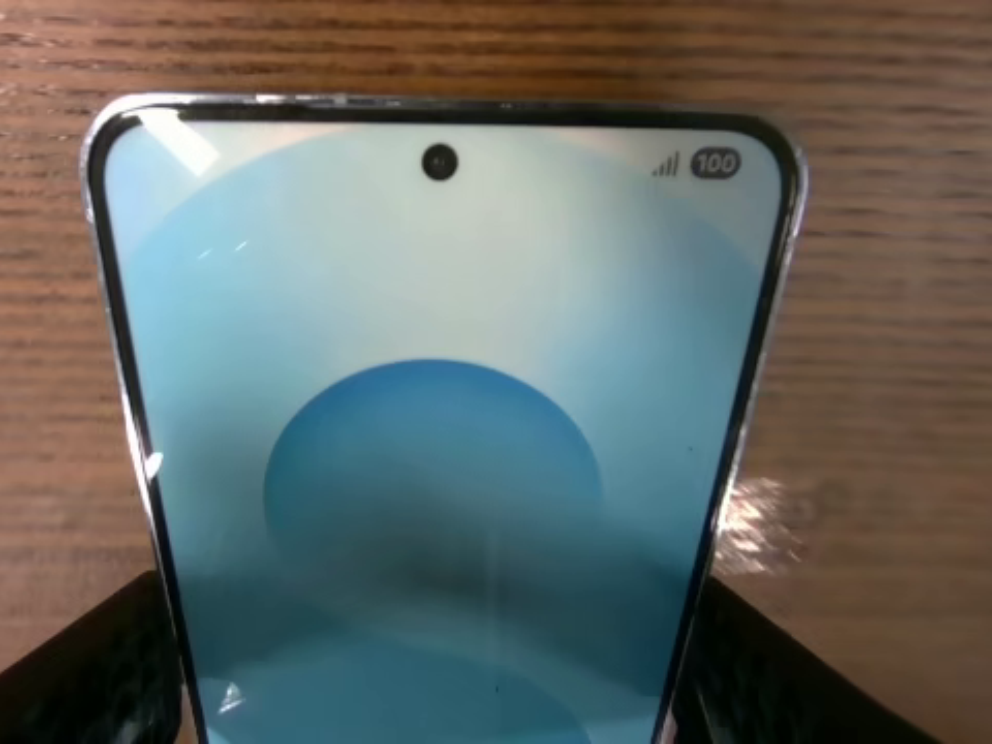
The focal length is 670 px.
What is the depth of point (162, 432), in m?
0.079
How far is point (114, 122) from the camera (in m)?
0.067
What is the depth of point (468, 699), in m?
0.095
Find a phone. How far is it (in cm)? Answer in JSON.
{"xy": [443, 290], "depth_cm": 7.2}
